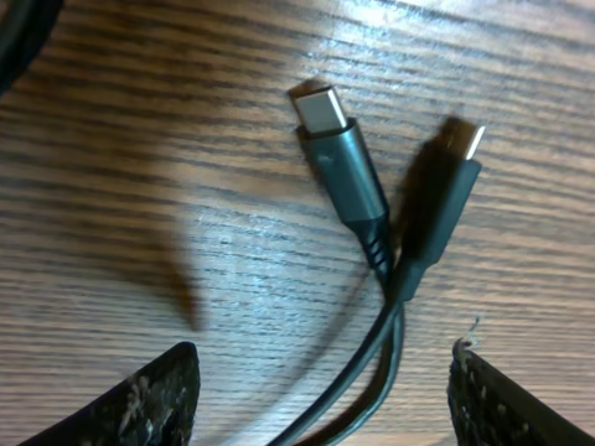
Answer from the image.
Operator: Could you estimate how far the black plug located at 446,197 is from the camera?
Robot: Approximately 8.3cm.
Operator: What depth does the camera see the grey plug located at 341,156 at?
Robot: The depth is 7.6cm.
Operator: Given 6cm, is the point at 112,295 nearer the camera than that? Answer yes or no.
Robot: no
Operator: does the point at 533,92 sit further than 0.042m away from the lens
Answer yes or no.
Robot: yes
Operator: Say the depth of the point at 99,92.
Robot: It's about 7.5cm away.
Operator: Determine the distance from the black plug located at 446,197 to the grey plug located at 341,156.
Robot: That's roughly 2.5cm.
